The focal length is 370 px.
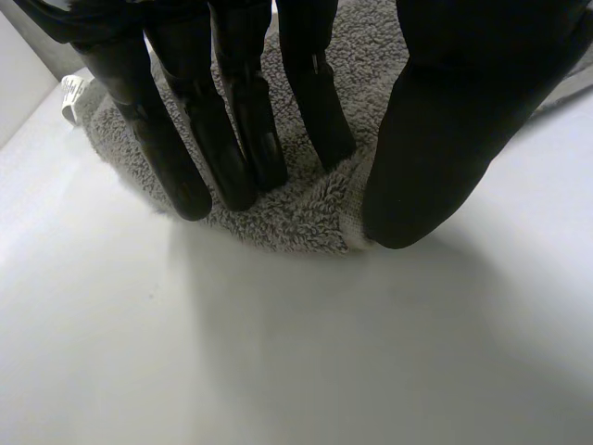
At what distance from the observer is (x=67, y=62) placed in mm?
636

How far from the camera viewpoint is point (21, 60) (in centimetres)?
56.8

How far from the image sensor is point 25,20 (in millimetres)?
588

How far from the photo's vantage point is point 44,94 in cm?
58.3

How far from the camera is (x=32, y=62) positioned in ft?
1.939
